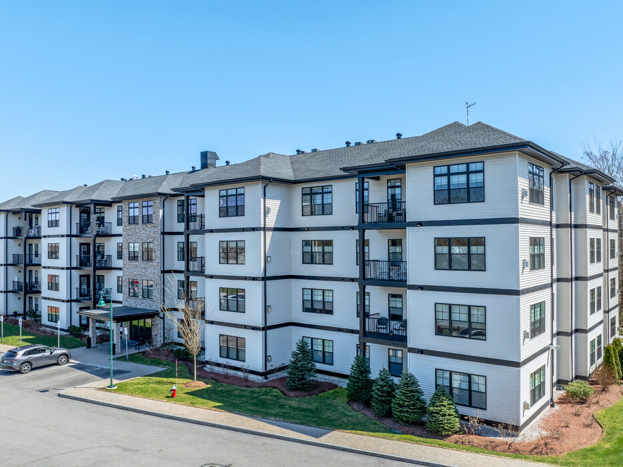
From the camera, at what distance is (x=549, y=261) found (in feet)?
63.6

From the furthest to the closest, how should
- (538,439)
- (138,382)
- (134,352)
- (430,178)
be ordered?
1. (134,352)
2. (138,382)
3. (430,178)
4. (538,439)

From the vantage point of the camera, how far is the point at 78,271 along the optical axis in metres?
37.1

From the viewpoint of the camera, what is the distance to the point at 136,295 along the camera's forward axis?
106 ft

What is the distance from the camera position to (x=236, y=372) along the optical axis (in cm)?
2455

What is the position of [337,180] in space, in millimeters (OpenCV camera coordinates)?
(1399, -2829, 23358)

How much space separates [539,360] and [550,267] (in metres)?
4.32

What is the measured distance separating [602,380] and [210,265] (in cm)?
2154

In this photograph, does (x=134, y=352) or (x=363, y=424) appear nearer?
(x=363, y=424)

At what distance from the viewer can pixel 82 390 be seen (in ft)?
72.2

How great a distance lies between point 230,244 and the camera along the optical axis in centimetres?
2492

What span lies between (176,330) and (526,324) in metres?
22.5

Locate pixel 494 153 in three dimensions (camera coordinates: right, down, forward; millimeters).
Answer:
(6986, -3049, 16504)

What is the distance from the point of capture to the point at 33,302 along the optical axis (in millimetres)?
42826

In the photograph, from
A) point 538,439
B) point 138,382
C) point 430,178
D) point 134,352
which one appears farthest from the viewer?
point 134,352

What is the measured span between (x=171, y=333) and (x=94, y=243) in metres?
10.5

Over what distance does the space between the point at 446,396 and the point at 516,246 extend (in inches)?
244

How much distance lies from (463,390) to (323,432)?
571 cm

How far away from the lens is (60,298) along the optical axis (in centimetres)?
3748

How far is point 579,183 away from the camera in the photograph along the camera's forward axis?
73.1ft

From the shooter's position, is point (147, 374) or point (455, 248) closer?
point (455, 248)

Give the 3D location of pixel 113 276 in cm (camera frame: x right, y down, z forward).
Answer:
(-1603, 345, 3545)

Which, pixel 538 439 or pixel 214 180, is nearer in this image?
pixel 538 439
